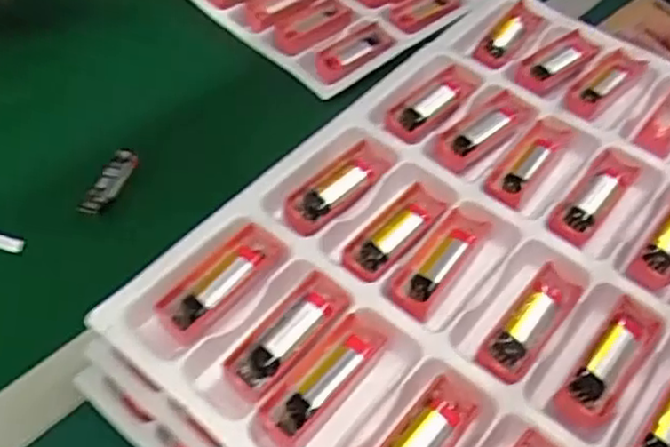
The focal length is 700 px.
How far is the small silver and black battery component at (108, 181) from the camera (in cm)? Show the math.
Edges: (131, 150), (88, 214)
Physical size ≈ 6.0 cm
Size in the image = √((131 - 88)² + (214 - 150)²) = 77 px
Depth = focal length × physical size / size in the image = 700 × 6.0 / 77 = 54.5 cm
